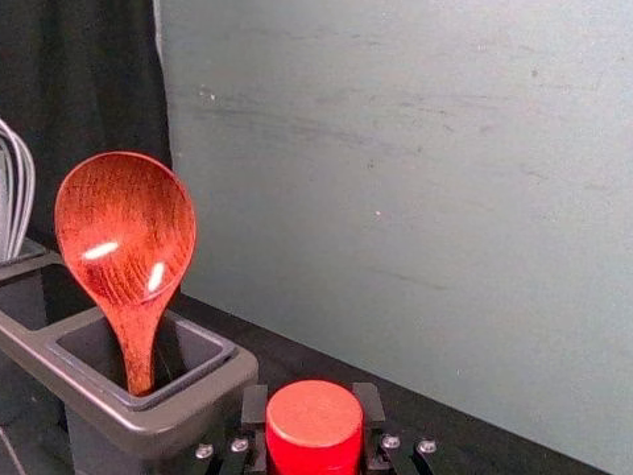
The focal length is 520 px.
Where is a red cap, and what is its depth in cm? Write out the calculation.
Location: (313, 433)
Edge pixels: (267, 443), (363, 443)
Size in pixels = 363 − 267 = 96 px
Actual size ≈ 2.5 cm
Distance from the camera = focal length × actual size / size in pixels = 520 × 2.5 / 96 = 13.5 cm
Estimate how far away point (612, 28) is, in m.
0.534
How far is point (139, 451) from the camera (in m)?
0.171
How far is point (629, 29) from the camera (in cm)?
52.6
